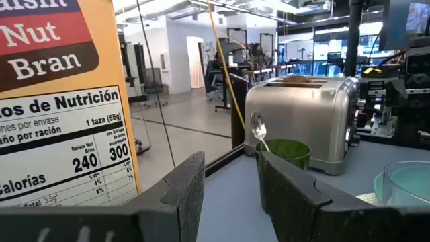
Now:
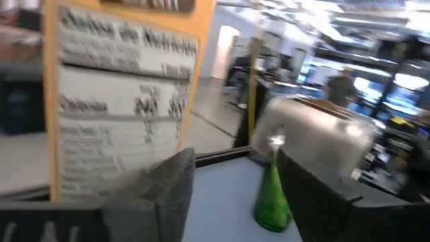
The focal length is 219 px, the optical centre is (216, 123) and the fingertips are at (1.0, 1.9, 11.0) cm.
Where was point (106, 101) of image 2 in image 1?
[41, 172]
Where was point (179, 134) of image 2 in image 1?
[131, 174]
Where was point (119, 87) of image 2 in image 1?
[50, 155]
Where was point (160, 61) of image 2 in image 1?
[83, 119]
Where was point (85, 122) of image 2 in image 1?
[26, 197]
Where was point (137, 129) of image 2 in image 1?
[84, 185]
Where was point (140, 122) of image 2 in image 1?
[85, 177]
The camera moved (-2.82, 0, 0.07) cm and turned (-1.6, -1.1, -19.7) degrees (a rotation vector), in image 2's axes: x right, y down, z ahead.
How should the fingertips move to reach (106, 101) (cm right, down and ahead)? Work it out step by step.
Same point in image 1: (41, 172)
Lens distortion: small
Corrected for the turn = (41, 172) rotated by (1.6, 1.1, 19.7) degrees = (43, 105)
Disparity in x = 43 − 106 = -63 px
Pixels from centre = 43 − 216 = -173 px
Depth = (focal length × move right − pixels from centre × move ahead) ÷ disparity = (219 × (-2.82) − (-173) × 0.07) ÷ (-63) = (-617.58 − (-12.11)) ÷ (-63) = -605.47 ÷ (-63) = 9.6 cm
Right of the camera = (x − centre x) × depth ÷ focal length = (106 − 216) × 9.6 ÷ 219 = -4.8 cm
Down from the camera = (y − centre y) × depth ÷ focal length = (101 − 123) × 9.6 ÷ 219 = -1.0 cm
From the fingertips = (right, down, depth) − fingertips = (-4.8, -1.0, 9.6) − (1.0, 1.9, 11.0) = (-5.8, -2.9, -1.4) cm
Would closing now pinch that exact spot? no
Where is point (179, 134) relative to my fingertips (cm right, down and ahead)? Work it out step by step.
Same point in image 1: (131, 174)
Lens distortion: small
Corrected for the turn = (131, 174) rotated by (1.6, 1.1, 19.7) degrees = (125, 137)
Disparity in x = 125 − 179 = -54 px
Pixels from centre = 125 − 216 = -91 px
Depth = (focal length × move right − pixels from centre × move ahead) ÷ disparity = (219 × (-2.82) − (-91) × 0.07) ÷ (-54) = (-617.58 − (-6.37)) ÷ (-54) = -611.21 ÷ (-54) = 11.3 cm
Right of the camera = (x − centre x) × depth ÷ focal length = (179 − 216) × 11.3 ÷ 219 = -1.9 cm
Down from the camera = (y − centre y) × depth ÷ focal length = (134 − 123) × 11.3 ÷ 219 = 0.6 cm
From the fingertips = (right, down, depth) − fingertips = (-1.9, 0.6, 11.3) − (1.0, 1.9, 11.0) = (-2.9, -1.3, 0.3) cm
Would closing now pinch that exact spot? maybe
